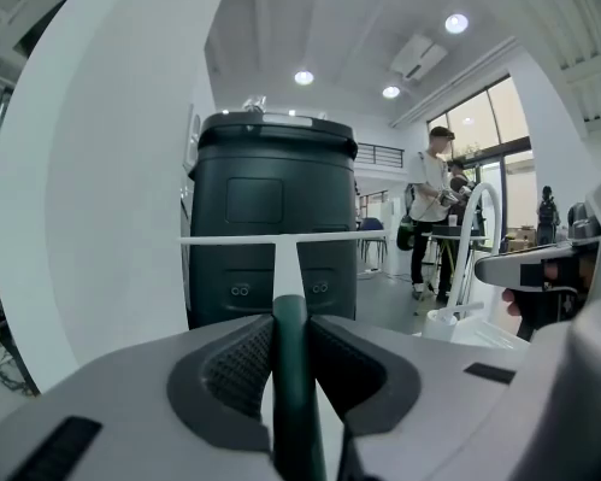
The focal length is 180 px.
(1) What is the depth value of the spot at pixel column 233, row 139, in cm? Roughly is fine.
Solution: Its depth is about 44 cm.
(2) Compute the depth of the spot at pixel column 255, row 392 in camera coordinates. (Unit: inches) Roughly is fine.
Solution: Close to 3 in.
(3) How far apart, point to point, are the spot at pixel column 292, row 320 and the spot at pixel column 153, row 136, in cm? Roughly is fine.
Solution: roughly 28 cm
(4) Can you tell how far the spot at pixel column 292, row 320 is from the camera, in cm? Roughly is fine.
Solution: 11 cm, roughly.
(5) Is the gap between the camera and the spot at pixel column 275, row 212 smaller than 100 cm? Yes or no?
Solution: Yes
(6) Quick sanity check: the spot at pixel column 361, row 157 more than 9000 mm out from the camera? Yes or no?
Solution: No
